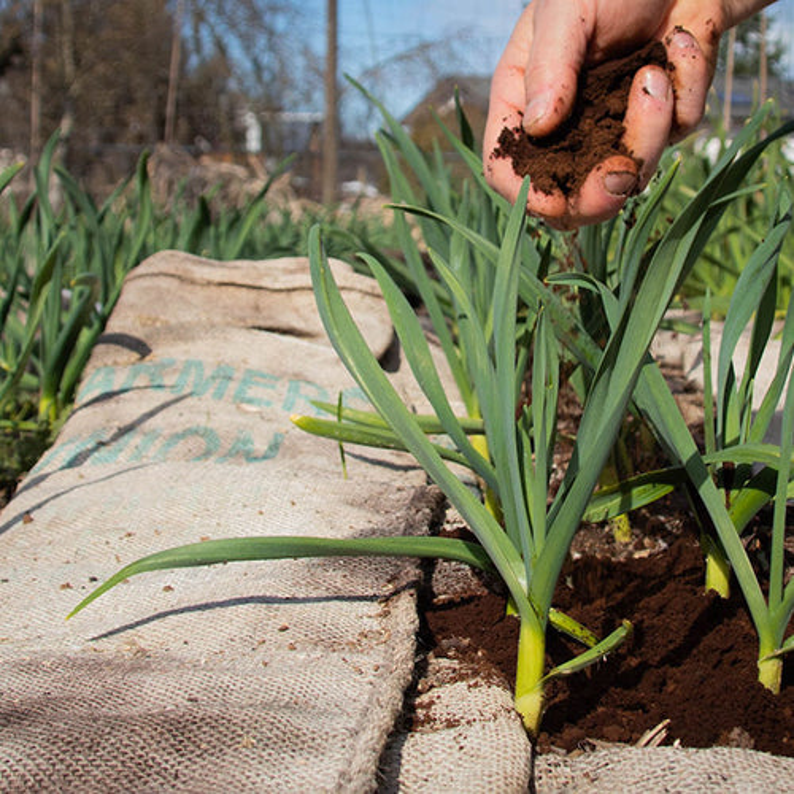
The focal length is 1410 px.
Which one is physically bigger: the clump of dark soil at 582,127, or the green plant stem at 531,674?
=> The clump of dark soil
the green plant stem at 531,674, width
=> Around 1.1 centimeters
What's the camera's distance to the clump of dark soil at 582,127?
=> Around 64.5 centimeters
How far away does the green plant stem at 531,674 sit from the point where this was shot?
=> Around 61.3 centimeters
